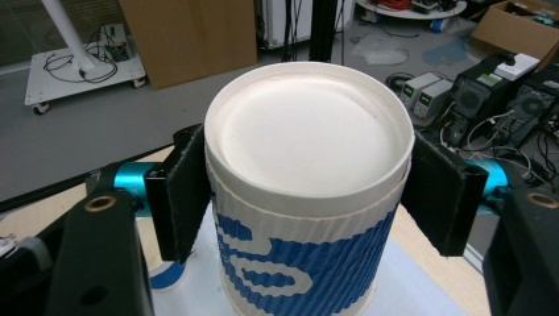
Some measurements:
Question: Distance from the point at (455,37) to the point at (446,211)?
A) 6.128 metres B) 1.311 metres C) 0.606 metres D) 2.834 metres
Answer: D) 2.834 metres

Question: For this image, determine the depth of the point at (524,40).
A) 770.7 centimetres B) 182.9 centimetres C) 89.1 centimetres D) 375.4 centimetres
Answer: B) 182.9 centimetres

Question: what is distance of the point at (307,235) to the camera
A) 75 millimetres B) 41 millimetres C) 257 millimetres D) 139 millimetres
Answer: A) 75 millimetres

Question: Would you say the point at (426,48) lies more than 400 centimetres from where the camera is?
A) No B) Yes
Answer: A) No

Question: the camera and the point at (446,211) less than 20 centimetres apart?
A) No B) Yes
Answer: B) Yes

